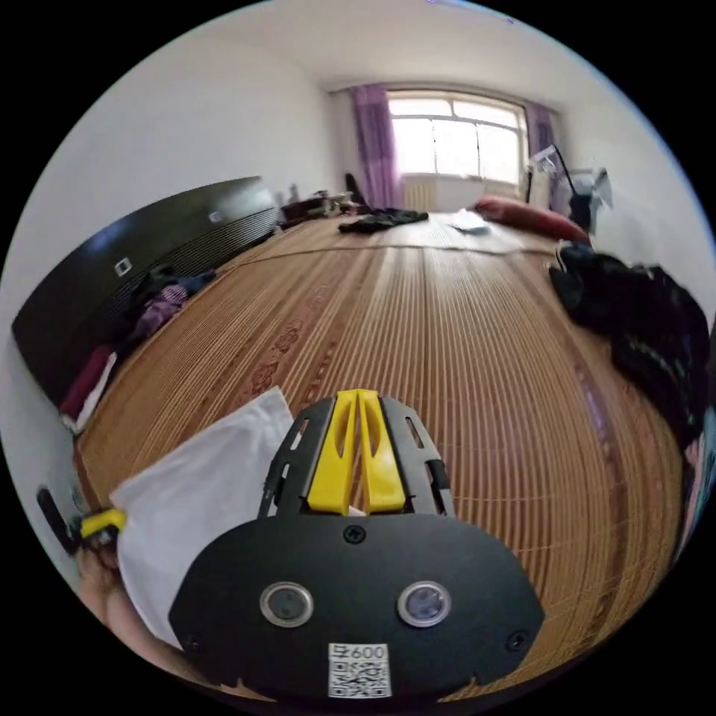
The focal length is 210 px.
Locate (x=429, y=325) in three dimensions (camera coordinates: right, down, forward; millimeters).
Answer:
(190, -114, 528)

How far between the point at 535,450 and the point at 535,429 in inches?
1.68

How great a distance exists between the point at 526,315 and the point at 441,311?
281mm

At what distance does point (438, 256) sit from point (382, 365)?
72.1 cm

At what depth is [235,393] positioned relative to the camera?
466mm

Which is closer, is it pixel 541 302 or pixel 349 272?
pixel 541 302

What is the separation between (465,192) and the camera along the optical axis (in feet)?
12.475

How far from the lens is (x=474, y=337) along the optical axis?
1.564ft

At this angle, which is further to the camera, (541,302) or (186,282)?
(186,282)

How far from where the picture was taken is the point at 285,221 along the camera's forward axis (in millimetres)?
2625

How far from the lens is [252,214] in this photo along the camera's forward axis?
2038mm

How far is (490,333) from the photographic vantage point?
47.9 cm

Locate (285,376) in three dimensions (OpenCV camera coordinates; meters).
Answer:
(-0.170, 0.017, 0.478)

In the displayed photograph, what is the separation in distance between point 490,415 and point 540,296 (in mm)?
587

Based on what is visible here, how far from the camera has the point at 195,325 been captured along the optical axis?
0.773 metres

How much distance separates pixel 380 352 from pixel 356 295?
0.288 meters

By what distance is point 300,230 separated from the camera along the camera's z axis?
183.3cm

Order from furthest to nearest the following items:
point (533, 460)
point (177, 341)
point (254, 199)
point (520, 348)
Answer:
point (254, 199) > point (177, 341) > point (520, 348) > point (533, 460)

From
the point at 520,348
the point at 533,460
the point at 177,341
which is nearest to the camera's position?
the point at 533,460

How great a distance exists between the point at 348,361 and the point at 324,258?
2.546ft

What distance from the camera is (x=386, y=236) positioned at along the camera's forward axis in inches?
45.97

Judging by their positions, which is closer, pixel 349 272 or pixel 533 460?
pixel 533 460

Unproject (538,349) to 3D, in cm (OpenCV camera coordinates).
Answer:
(46.0, -5.0, 42.0)
